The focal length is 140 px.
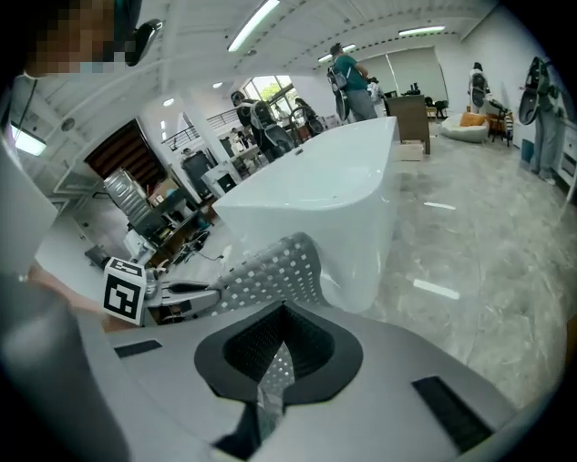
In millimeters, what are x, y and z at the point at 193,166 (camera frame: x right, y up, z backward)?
(-1985, 1365, -2413)

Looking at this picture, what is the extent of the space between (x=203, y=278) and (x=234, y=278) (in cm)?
129.1

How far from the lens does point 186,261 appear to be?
169.8 cm

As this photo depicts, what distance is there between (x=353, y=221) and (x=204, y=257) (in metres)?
1.78

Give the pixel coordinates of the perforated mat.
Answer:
(271,272)

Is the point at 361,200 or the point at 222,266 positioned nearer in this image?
the point at 361,200

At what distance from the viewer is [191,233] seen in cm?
214.3

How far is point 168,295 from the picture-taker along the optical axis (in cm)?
17.1

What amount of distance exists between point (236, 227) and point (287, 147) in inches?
29.25

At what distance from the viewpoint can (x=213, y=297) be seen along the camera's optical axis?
0.22 m

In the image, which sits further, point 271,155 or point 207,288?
point 271,155

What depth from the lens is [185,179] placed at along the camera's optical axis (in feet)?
7.68

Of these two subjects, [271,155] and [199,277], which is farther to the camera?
[199,277]

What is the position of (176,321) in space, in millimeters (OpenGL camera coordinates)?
(-191, -154, -171)

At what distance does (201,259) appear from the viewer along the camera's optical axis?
1537 mm

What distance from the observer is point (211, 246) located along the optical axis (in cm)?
167.2

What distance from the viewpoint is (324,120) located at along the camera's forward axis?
4.53 m

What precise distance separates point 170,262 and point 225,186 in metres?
1.70
